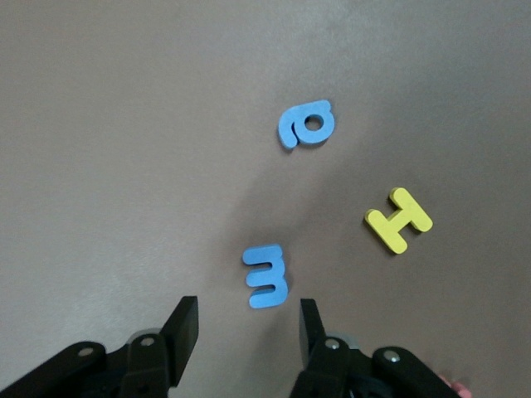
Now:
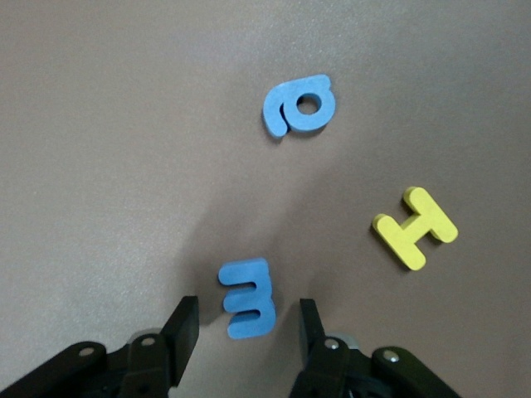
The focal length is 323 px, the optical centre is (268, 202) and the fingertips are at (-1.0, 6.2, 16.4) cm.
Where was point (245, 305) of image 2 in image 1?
[263, 281]
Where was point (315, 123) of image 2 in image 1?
[319, 138]
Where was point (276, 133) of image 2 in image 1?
[288, 145]
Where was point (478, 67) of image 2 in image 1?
[447, 94]
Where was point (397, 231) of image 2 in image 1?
[384, 223]
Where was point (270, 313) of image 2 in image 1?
[283, 288]
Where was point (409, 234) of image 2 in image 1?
[394, 225]
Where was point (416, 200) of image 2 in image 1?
[398, 197]
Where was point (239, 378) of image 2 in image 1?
[258, 343]
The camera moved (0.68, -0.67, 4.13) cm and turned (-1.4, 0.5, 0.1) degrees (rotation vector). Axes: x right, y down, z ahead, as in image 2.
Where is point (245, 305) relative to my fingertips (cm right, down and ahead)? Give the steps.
In image 1: (263, 281)
Lens distortion: small
Without the rotation = (263, 281) rotated by (1.4, -0.5, -0.1) degrees = (260, 273)
Parallax in y = 273 − 305 = -32 px
Pixels from centre = 273 − 202 = 71 px
Depth = (focal length × move down − pixels from centre × move ahead) / parallax = (323 × (-0.67) − 71 × 4.13) / (-32) = (-216.41 − 293.23) / (-32) = -509.64 / (-32) = 15.9 cm
Right of the camera = (x − centre x) × depth / focal length = (245 − 268) × 15.9 / 323 = -1.1 cm
Down from the camera = (y − centre y) × depth / focal length = (305 − 202) × 15.9 / 323 = 5.1 cm
Offset = (right, down, depth) − fingertips = (-1.1, 5.1, 15.9) − (-1.0, 6.2, 16.4) = (-0.1, -1.1, -0.5) cm
Would the fingertips close on that exact spot? maybe
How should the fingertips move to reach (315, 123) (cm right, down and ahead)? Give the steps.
In image 1: (319, 138)
Lens distortion: small
Without the rotation = (319, 138) rotated by (1.4, -0.5, -0.1) degrees = (316, 130)
Parallax in y = 130 − 123 = 7 px, too small to triangulate
Depth by eye ≈ 14.7 cm
Right of the camera = (x − centre x) × depth / focal length = (315 − 268) × 14.7 / 323 = 2.1 cm
Down from the camera = (y − centre y) × depth / focal length = (123 − 202) × 14.7 / 323 = -3.6 cm
Offset = (right, down, depth) − fingertips = (2.1, -3.6, 14.7) − (-1.0, 6.2, 16.4) = (3.1, -9.8, -1.7) cm
Would the fingertips close on that exact spot? no
